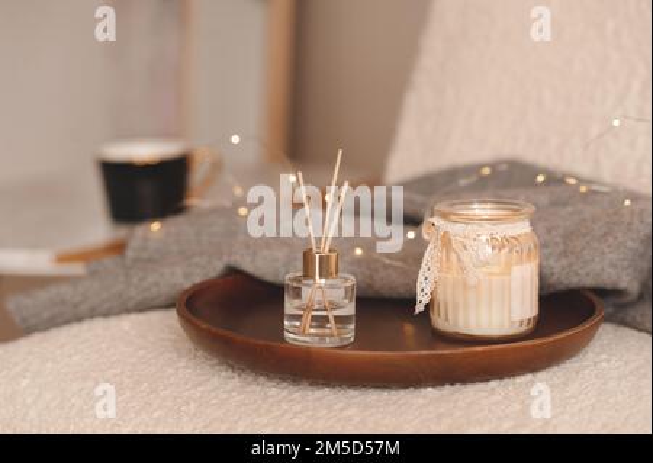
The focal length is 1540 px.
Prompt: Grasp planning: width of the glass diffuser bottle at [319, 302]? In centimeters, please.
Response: About 5.0 centimeters

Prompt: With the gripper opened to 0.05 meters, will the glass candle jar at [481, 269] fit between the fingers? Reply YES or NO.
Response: NO

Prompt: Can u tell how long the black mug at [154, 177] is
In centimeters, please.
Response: About 13.2 centimeters

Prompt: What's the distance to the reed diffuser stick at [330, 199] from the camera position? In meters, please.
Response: About 1.125 meters

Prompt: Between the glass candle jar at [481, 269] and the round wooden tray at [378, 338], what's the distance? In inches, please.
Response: About 3.7 inches

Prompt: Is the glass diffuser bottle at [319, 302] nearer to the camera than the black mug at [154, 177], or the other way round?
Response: The glass diffuser bottle

